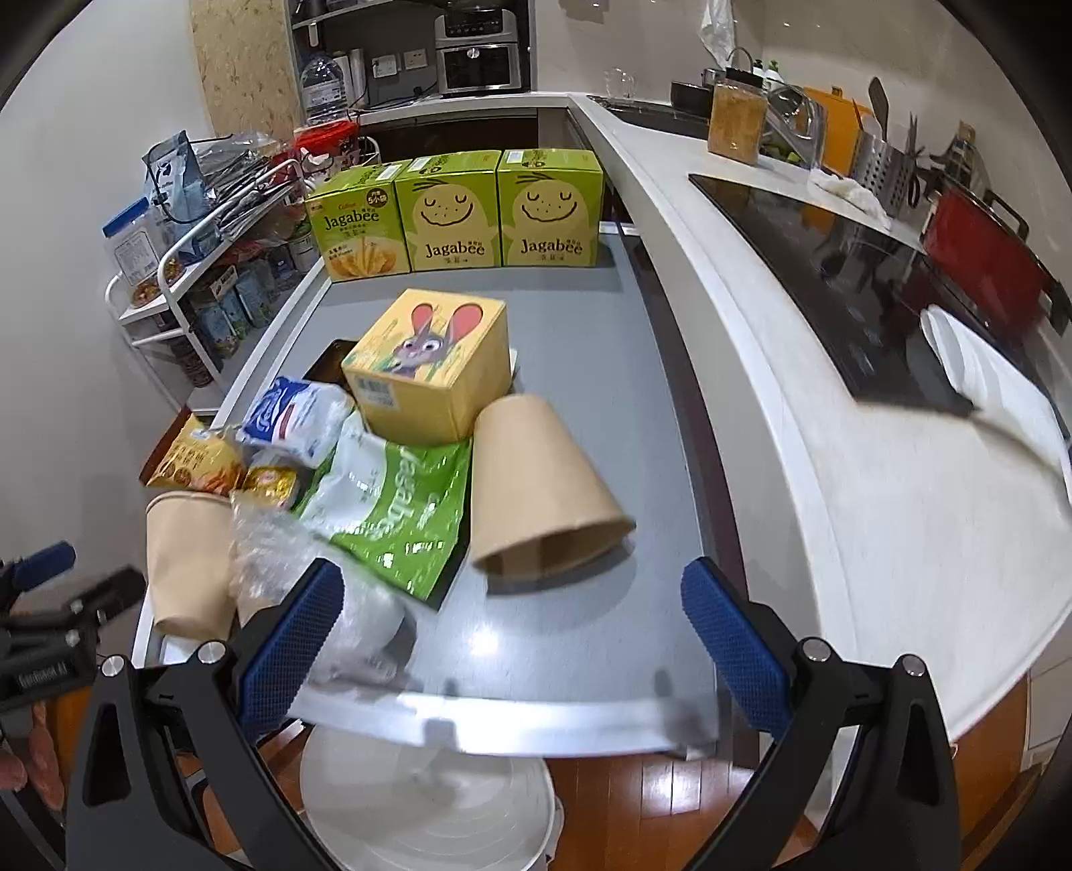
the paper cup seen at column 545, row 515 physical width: 7.2cm
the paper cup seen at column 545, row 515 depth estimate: 18.5cm
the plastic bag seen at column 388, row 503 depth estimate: 24.0cm
